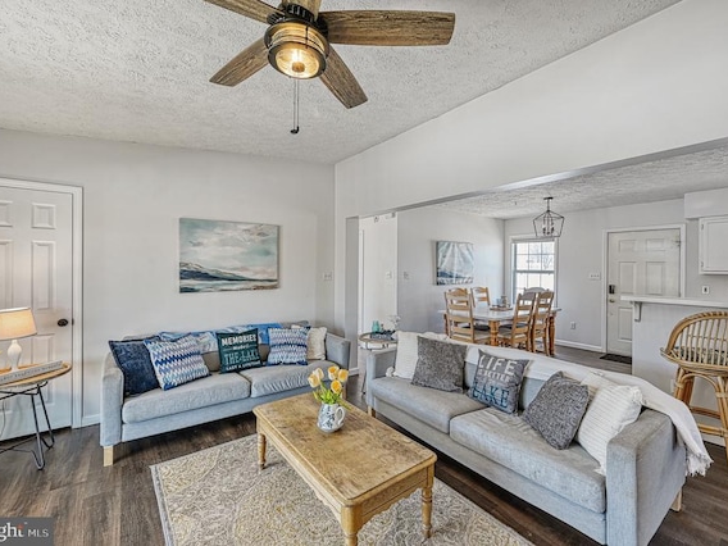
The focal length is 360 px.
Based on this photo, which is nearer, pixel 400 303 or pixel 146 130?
pixel 146 130

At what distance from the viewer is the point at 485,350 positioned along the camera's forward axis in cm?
286

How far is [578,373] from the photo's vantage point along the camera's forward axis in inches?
89.8

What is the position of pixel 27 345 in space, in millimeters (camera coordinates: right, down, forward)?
(-2869, 619, 3152)

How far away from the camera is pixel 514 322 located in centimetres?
455

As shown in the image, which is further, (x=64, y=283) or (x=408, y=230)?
(x=408, y=230)

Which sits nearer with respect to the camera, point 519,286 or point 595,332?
point 595,332

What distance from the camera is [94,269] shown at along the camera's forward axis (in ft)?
11.1

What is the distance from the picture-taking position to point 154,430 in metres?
2.81

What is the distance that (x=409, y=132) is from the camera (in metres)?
3.37

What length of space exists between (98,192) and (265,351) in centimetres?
215

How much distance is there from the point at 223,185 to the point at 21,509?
9.76ft

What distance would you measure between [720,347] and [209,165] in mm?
4760

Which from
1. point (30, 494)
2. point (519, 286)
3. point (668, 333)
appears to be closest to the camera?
point (30, 494)

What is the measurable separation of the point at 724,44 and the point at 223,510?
3510 mm

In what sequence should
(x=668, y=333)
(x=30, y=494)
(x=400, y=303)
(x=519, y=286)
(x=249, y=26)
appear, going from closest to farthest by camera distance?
(x=249, y=26)
(x=30, y=494)
(x=668, y=333)
(x=400, y=303)
(x=519, y=286)

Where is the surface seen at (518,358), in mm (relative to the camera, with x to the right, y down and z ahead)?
(1158, 637, 2632)

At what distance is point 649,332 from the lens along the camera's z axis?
310 cm

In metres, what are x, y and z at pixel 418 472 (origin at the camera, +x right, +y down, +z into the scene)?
(0.28, 1.01, 1.80)

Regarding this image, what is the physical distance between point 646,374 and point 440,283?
3.35 metres

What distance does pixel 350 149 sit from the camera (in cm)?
391

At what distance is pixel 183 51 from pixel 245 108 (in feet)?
2.43

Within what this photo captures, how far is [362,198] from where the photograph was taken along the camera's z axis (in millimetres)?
4100
